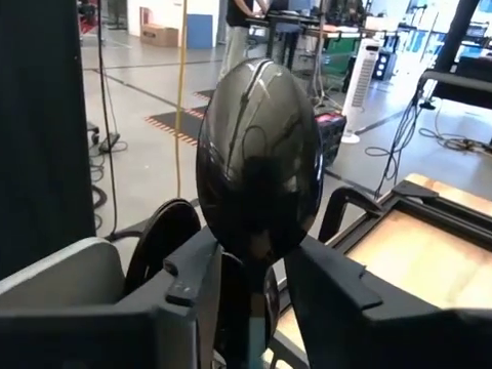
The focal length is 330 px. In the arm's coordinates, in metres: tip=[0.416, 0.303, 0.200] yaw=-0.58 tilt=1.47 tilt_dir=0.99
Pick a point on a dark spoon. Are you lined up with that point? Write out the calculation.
Dark spoon: pixel (257, 169)
Spot straight below the gripper: (257, 245)
Error right in the image ~ -0.006 m
Error up in the image ~ -0.017 m (measured in the arm's xy plane; from this camera angle, the point appears above the landing spot)
Image right, in the arm's axes = (cos(yaw), sin(yaw)) = (cos(-0.58), sin(-0.58)) = (0.836, -0.548)
Image up, in the arm's axes = (-sin(yaw), cos(yaw)) = (0.548, 0.836)
Move = error right * image right + error up * image up = -0.006 * (0.836, -0.548) + (-0.017) * (0.548, 0.836) = (-0.014, -0.011) m
Goal = tip + move = (0.416, 0.303) + (-0.014, -0.011) = (0.402, 0.292) m
Length of the move = sqrt((-0.014)**2 + (-0.011)**2) = 0.018 m
Lined up (within 0.02 m)? 0.018 < 0.02, so yes
